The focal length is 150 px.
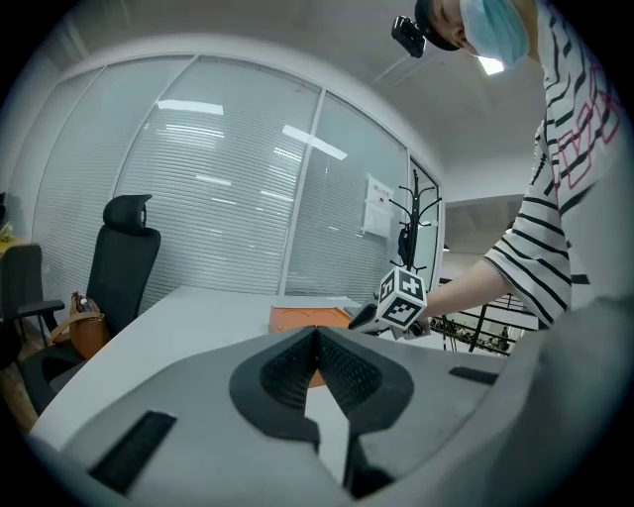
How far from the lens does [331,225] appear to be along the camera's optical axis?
1.004 metres

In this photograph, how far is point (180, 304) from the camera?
431mm

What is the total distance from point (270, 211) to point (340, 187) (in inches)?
20.81

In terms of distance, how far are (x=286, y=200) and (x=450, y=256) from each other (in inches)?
201.00

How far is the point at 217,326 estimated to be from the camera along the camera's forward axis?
386 millimetres

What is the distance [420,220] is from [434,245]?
1.731 ft

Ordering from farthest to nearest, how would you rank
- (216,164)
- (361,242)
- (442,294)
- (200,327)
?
(361,242) → (216,164) → (200,327) → (442,294)

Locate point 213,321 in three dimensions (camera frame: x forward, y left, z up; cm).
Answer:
(40.6, 33.4, -22.1)

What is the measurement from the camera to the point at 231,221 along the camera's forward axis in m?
0.729

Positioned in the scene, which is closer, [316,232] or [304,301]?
[304,301]

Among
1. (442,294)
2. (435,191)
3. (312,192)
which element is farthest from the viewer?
(435,191)

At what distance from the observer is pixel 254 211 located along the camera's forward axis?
779mm

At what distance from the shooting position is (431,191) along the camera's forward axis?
1.771 m

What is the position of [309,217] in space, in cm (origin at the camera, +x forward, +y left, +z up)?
(93.3, 4.3, 23.2)

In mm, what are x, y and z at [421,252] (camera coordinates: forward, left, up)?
(1681, -1343, 22)

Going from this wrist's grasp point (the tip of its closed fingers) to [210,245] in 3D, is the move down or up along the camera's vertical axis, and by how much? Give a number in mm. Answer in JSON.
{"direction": "up", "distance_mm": 99}

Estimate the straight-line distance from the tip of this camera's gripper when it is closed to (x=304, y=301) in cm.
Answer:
75.2

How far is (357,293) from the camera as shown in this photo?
1142 mm

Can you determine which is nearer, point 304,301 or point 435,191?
point 304,301

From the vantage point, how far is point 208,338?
0.314 m

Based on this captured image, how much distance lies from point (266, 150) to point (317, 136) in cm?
40.2

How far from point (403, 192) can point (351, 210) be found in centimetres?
76.4

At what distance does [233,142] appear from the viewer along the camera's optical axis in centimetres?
68.4

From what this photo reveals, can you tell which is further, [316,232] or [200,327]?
[316,232]

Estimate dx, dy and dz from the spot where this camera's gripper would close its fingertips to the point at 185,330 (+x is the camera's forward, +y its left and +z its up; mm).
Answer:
(197, 368, -158)

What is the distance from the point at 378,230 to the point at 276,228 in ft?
2.733

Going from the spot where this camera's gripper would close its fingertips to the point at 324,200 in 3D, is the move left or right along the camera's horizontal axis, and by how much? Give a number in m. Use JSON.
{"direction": "right", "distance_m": 0.047}
